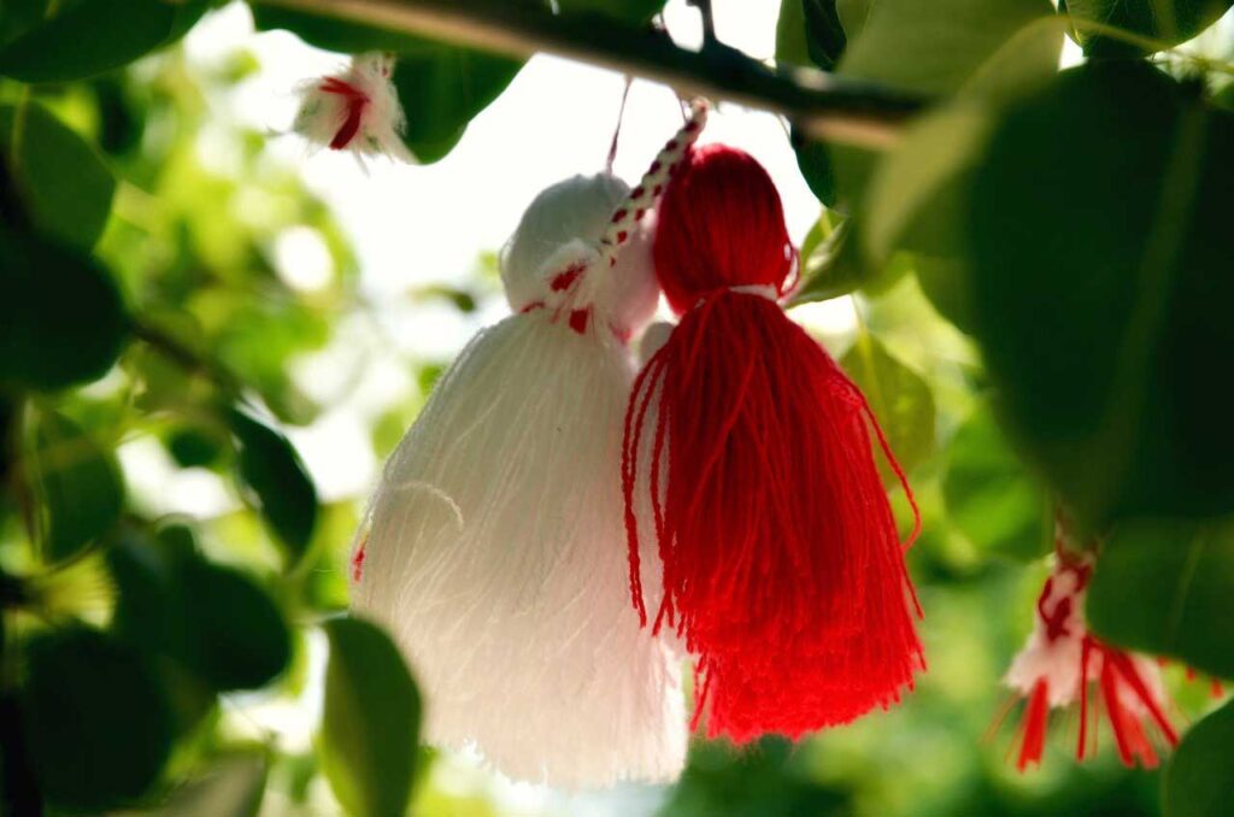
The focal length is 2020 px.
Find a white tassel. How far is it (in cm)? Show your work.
Location: (530, 521)
Edge pixels: (526, 777), (546, 190)
Span in the image = sqrt((546 - 526)^2 + (777 - 190)^2) = 587 px
Real span: about 9.4 cm
Depth = focal length * real span / span in the image = 2020 * 9.4 / 587 = 32.3 cm
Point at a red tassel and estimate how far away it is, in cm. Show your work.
Location: (762, 476)
Edge pixels: (698, 151), (811, 728)
Span in the image = sqrt((811 - 698)^2 + (728 - 151)^2) = 588 px
Real span: about 9.2 cm
Depth = focal length * real span / span in the image = 2020 * 9.2 / 588 = 31.6 cm
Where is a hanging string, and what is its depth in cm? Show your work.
Location: (652, 182)
Edge pixels: (601, 258), (706, 101)
Span in the image = sqrt((706 - 601)^2 + (258 - 101)^2) = 189 px
Real span: about 3.0 cm
Depth = focal length * real span / span in the image = 2020 * 3.0 / 189 = 32.1 cm
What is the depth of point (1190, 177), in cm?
22.1
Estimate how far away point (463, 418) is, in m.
0.325
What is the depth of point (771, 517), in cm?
30.8
